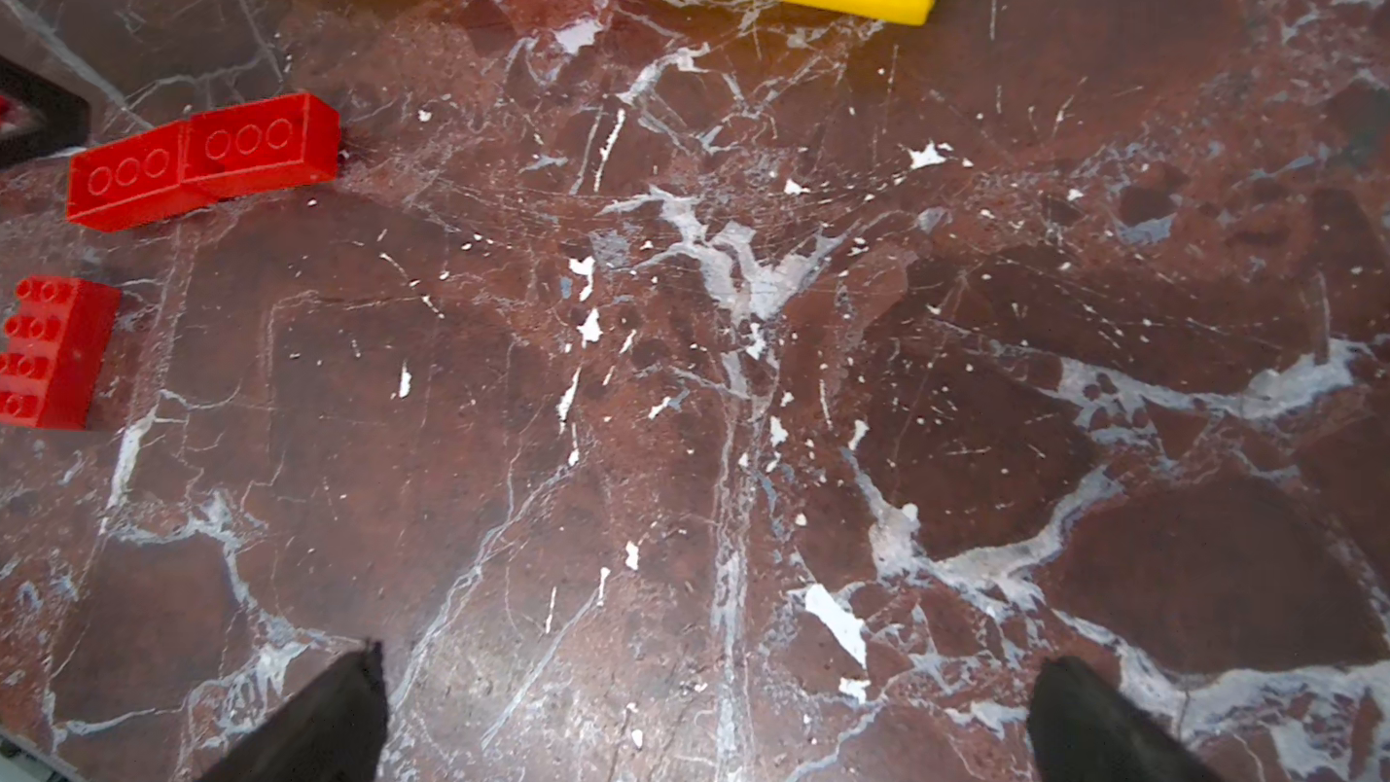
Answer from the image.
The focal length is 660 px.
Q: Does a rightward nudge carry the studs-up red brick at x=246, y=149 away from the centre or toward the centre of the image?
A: toward the centre
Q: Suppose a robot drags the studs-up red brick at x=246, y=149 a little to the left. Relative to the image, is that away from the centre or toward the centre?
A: away from the centre
